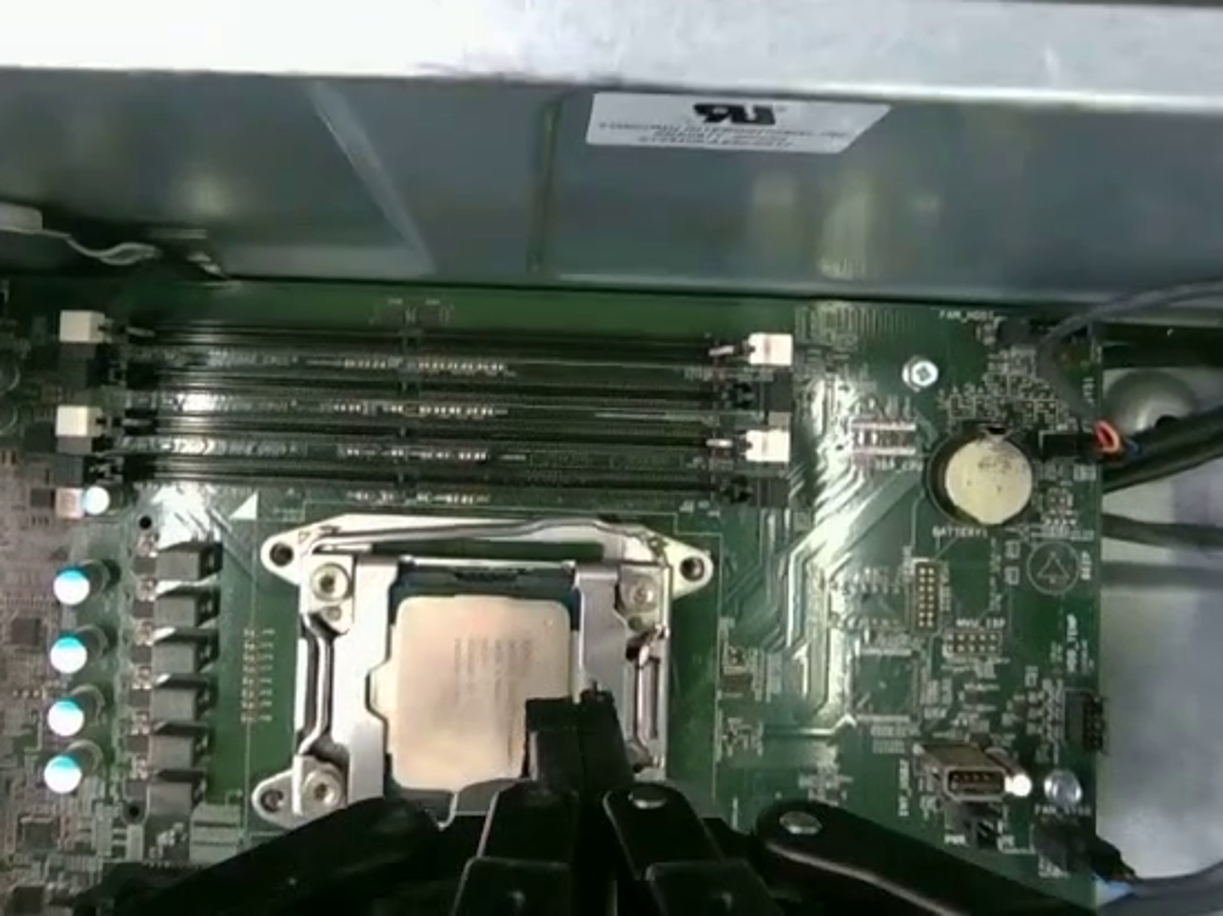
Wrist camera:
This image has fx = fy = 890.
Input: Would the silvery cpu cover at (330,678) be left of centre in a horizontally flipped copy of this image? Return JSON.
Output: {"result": "no"}
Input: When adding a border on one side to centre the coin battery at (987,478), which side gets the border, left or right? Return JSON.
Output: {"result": "right"}
